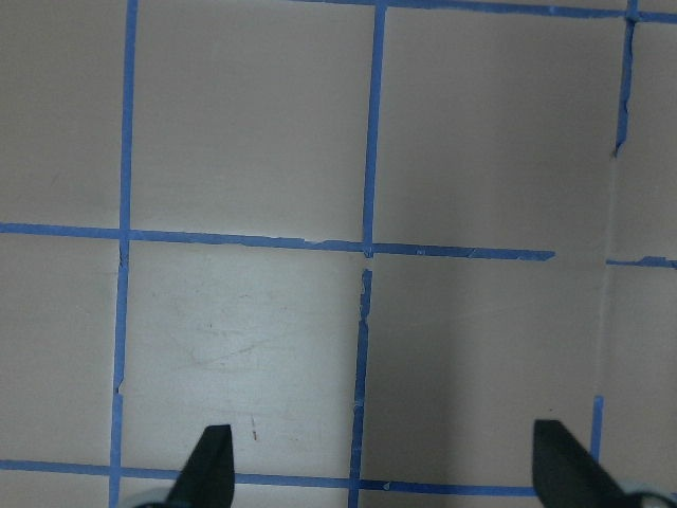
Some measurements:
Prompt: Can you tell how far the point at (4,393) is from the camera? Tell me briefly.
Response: Estimated at 0.487 m.

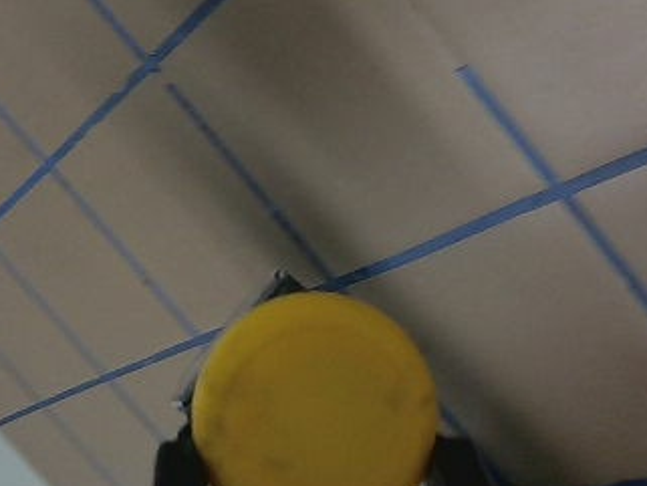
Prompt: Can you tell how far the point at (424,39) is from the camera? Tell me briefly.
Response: Estimated at 0.571 m.

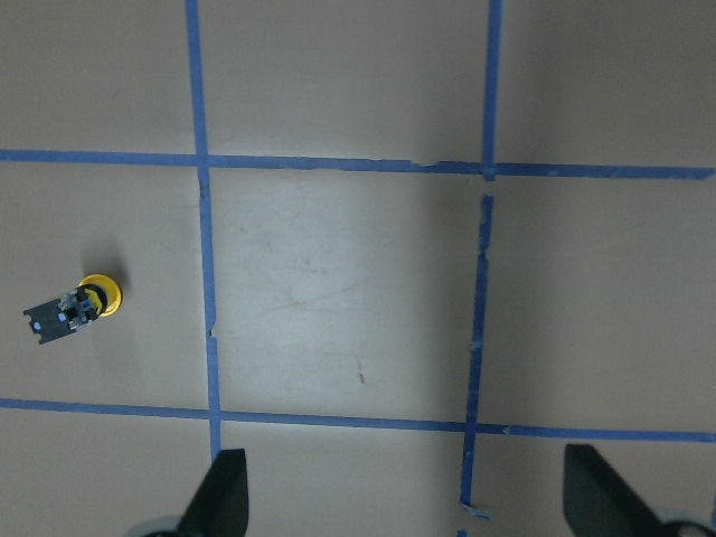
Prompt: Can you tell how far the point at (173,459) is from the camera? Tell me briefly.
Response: Estimated at 0.513 m.

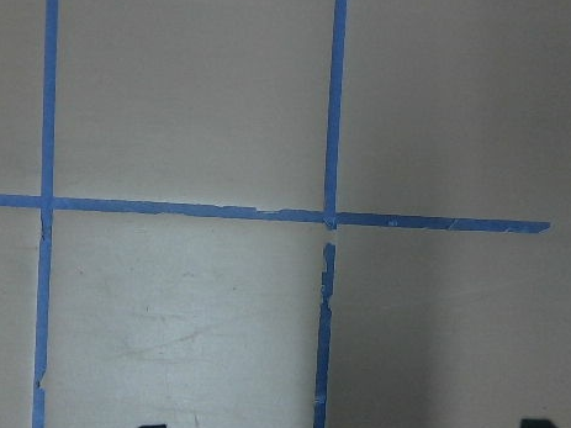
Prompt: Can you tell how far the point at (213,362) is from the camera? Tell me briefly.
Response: Estimated at 0.487 m.

